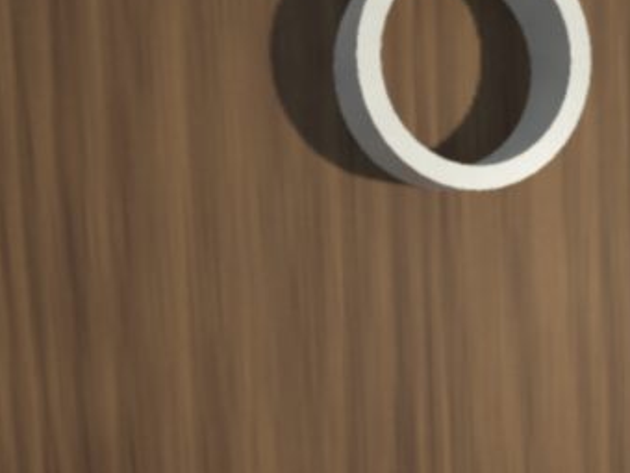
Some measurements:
[INFO] distance between the surface at (334, 255) and the surface at (328, 242): 0.005 m
[INFO] distance between the surface at (54, 188) and the surface at (245, 108): 0.072 m
[INFO] distance between the surface at (76, 32) and the surface at (469, 407): 0.206 m
[INFO] the surface at (245, 108) range from camera: 0.240 m
[INFO] the surface at (469, 407) vs the surface at (54, 188) closest: the surface at (54, 188)
[INFO] sensor-to-surface at (76, 32) distance: 0.221 m
